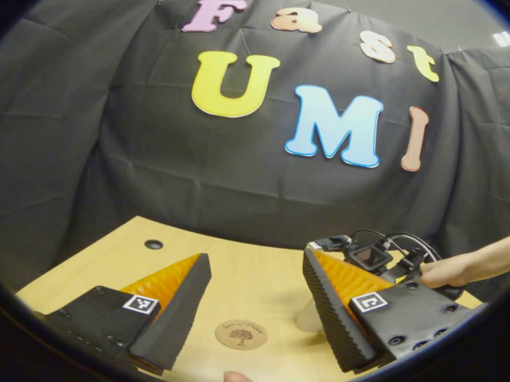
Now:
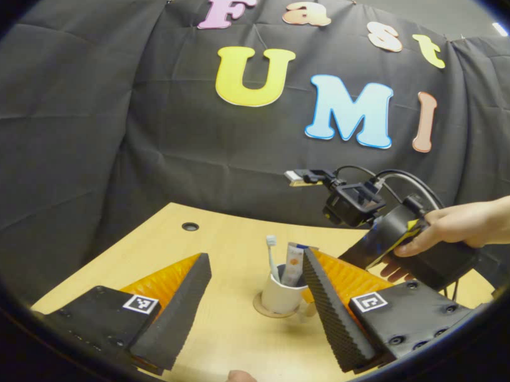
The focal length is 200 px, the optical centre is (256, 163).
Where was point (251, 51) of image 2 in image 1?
[234, 57]
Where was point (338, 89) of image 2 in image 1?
[323, 101]
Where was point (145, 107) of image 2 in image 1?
[119, 112]
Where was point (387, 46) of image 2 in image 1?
[380, 57]
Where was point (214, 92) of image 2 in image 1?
[190, 100]
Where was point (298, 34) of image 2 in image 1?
[285, 41]
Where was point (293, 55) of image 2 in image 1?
[277, 62]
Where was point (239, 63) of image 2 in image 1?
[219, 69]
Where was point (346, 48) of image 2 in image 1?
[336, 57]
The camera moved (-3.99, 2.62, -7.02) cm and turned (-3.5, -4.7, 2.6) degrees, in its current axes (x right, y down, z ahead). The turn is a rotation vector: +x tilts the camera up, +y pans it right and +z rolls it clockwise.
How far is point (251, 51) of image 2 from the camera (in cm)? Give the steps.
In image 1: (234, 57)
Lens distortion: too large to triangulate
Depth ≈ 82.6 cm
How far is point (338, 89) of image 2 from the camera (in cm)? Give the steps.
In image 1: (323, 101)
Lens distortion: too large to triangulate
Depth ≈ 79.7 cm
